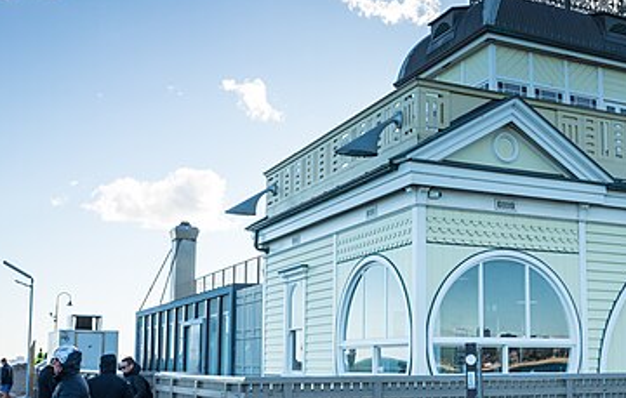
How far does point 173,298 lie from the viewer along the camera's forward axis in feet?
105

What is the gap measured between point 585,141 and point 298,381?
826 cm

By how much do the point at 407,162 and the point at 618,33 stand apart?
9.44m

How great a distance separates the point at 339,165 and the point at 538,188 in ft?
13.1

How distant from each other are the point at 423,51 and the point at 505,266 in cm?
827

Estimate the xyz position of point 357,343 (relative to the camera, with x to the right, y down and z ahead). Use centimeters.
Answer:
(77, 247, 1452)

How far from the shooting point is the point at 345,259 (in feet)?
49.6

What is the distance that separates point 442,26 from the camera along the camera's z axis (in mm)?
19854

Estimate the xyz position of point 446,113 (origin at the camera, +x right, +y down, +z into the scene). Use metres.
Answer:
(2.13, -1.36, 13.49)

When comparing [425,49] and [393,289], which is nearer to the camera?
[393,289]

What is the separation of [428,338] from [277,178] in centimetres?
737

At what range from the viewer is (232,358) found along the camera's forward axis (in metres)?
23.1

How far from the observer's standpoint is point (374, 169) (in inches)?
535

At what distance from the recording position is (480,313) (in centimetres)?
1300

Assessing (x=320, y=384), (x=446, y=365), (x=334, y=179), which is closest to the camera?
(x=320, y=384)

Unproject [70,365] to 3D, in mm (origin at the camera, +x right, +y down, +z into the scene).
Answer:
(-2273, 1588, 8335)

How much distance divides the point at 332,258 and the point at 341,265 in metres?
0.43

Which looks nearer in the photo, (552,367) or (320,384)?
(320,384)

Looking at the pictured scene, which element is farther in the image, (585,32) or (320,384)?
(585,32)

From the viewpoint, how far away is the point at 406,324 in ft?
42.4

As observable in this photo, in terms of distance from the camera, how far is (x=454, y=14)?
766 inches

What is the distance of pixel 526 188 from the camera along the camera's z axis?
528 inches

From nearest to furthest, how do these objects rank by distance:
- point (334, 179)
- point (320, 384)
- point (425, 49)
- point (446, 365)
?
1. point (320, 384)
2. point (446, 365)
3. point (334, 179)
4. point (425, 49)
